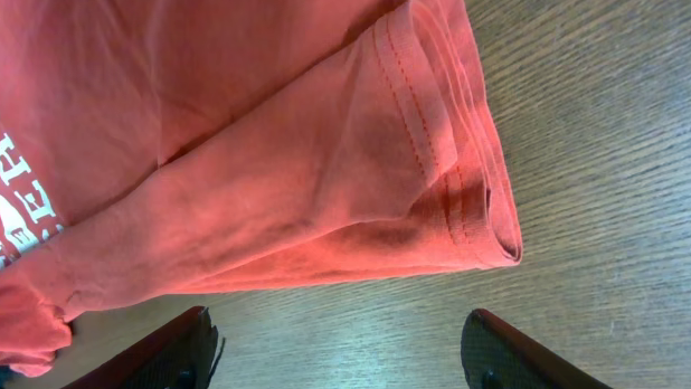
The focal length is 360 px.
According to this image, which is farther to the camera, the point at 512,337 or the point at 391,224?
the point at 391,224

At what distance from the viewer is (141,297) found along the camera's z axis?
0.269 m

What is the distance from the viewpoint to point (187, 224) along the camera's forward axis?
21.5cm

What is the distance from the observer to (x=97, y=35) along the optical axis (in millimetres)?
203

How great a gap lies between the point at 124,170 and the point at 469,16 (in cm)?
22.7

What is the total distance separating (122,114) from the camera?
21.9 centimetres

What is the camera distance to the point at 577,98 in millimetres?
120

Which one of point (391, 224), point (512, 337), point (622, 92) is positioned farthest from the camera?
point (391, 224)

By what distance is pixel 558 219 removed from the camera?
0.445ft

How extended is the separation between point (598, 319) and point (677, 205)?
5.2cm

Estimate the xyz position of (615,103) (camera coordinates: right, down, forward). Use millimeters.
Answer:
(86, -29, 116)

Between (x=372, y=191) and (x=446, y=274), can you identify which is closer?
(x=372, y=191)

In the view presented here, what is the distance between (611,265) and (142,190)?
242 mm

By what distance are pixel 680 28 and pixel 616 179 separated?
1.82 inches

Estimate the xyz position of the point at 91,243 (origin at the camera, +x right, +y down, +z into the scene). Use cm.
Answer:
(-19.7, 3.8, 27.5)

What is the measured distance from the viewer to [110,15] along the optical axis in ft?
0.634

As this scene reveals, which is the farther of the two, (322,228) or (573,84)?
(322,228)

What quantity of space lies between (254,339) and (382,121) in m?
0.186

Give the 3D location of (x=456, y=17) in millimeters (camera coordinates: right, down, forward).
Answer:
(38, -60, 123)

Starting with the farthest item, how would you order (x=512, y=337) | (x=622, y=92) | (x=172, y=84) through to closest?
(x=172, y=84), (x=622, y=92), (x=512, y=337)

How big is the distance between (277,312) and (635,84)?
20.3 cm

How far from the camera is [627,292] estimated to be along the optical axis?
13.5cm

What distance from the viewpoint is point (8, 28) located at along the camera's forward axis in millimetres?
239
